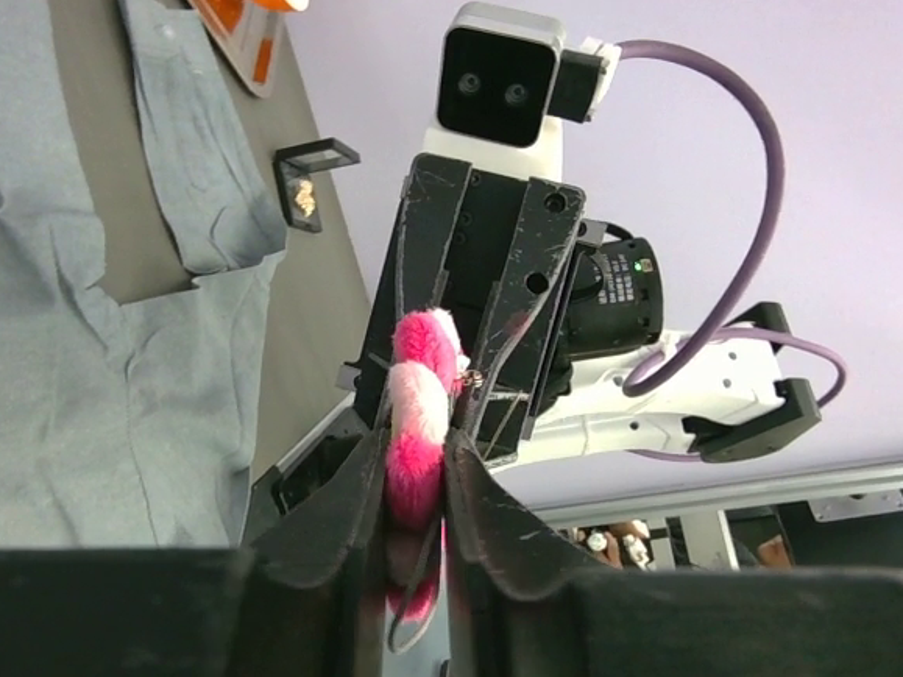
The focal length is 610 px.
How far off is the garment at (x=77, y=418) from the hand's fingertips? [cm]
27.2cm
